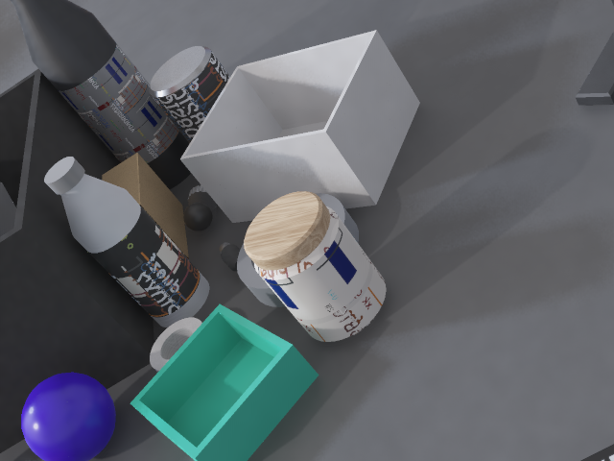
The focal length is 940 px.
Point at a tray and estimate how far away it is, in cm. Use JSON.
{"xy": [220, 382], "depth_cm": 73.5}
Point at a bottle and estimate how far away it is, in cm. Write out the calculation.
Position in the image: (129, 244)
Edge pixels: (54, 166), (196, 312)
Size in the image = √((196 - 54)² + (312 - 166)²) = 204 px
Physical size ≈ 17.4 cm
Distance from the camera = focal length × physical size / size in the image = 940 × 17.4 / 204 = 80.2 cm
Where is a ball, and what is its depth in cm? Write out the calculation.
Position in the image: (68, 418)
Edge pixels: (21, 416), (115, 416)
Size in the image = 115 - 21 = 94 px
Physical size ≈ 7.1 cm
Distance from the camera = focal length × physical size / size in the image = 940 × 7.1 / 94 = 71.0 cm
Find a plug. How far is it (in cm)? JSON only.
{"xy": [229, 254], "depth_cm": 82.4}
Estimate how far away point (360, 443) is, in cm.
62.2
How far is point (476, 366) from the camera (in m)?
0.61
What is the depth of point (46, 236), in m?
0.74
